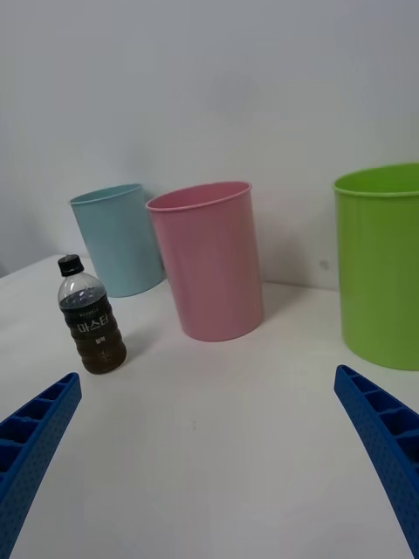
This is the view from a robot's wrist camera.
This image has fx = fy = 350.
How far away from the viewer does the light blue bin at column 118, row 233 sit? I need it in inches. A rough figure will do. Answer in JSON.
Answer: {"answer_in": 28}
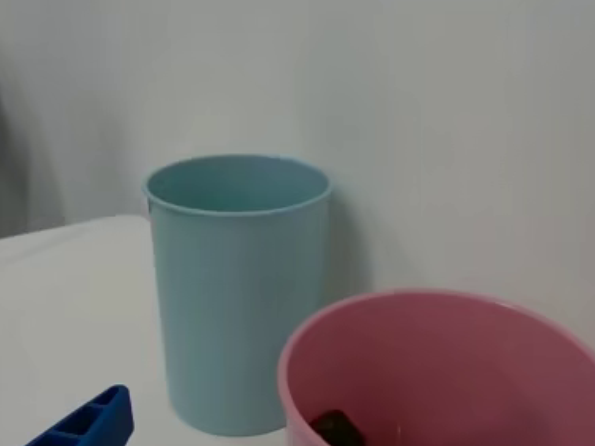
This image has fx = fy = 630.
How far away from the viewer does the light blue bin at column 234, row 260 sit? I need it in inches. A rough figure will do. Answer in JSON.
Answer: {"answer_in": 19}
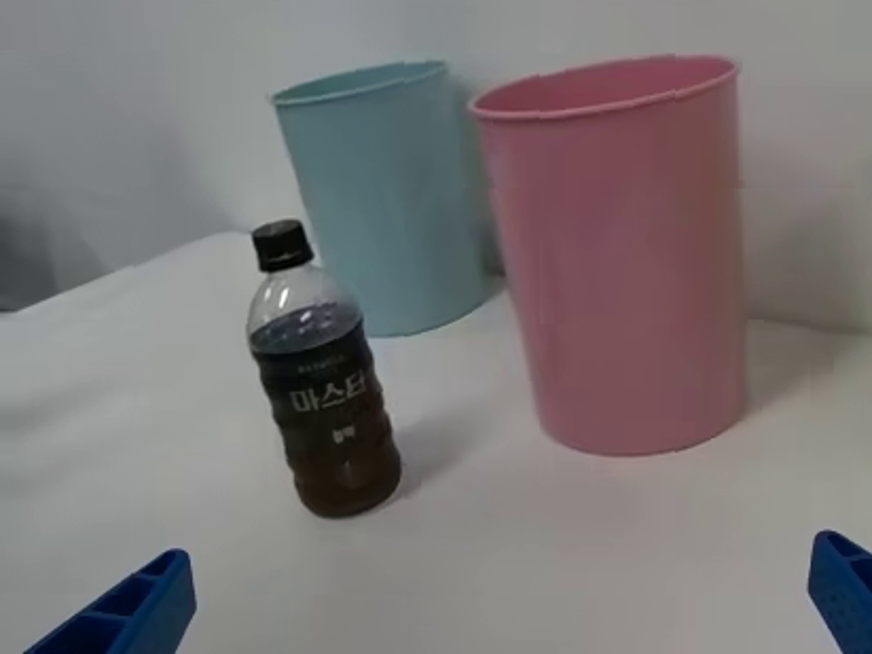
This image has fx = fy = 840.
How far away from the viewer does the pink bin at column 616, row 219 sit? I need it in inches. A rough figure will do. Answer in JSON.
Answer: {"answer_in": 18}
